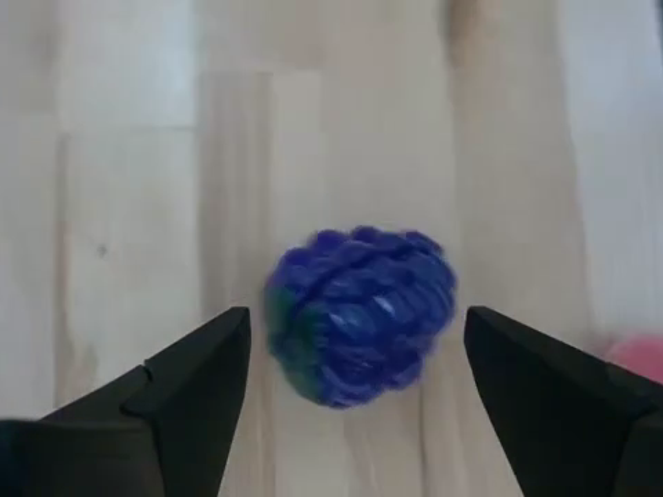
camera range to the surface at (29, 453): 4 centimetres
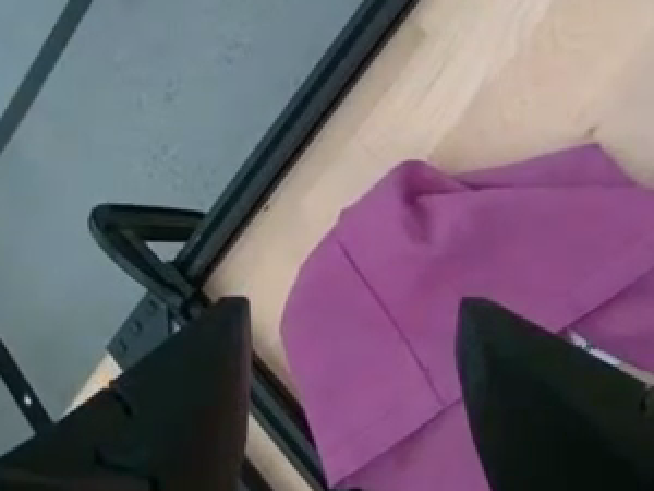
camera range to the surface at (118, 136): 161 centimetres
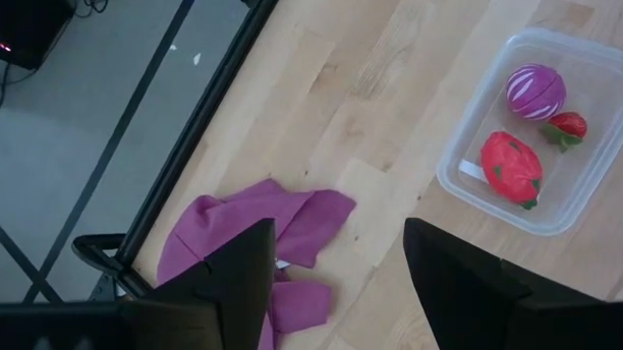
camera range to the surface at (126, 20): 178 centimetres
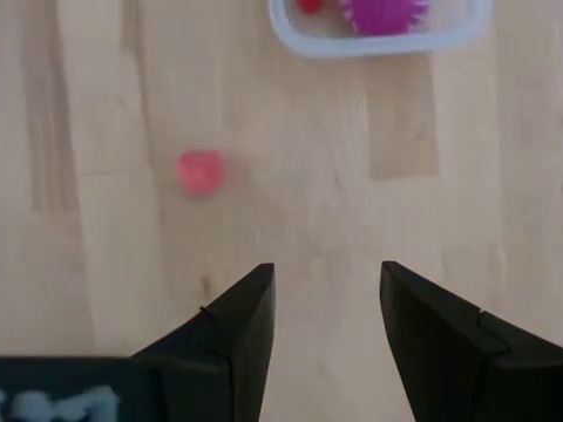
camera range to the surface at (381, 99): 25 centimetres
